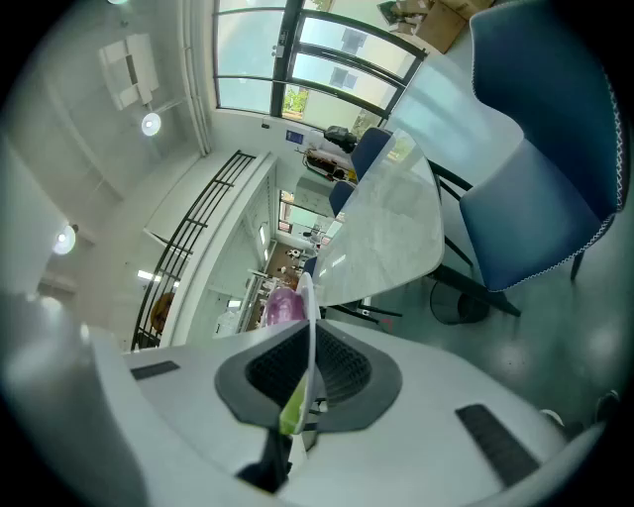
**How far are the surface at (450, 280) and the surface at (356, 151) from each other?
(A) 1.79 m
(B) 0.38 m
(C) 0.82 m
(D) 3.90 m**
(C) 0.82 m

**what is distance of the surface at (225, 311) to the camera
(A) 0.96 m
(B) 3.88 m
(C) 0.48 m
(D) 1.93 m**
(B) 3.88 m

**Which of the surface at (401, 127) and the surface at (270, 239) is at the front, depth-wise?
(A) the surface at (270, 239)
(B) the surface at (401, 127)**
(B) the surface at (401, 127)

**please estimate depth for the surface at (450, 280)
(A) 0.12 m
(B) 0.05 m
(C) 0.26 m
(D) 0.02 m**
(C) 0.26 m

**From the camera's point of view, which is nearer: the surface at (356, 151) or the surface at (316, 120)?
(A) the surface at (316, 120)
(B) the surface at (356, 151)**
(B) the surface at (356, 151)

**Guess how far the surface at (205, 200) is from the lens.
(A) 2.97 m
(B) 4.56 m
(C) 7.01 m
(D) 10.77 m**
(A) 2.97 m

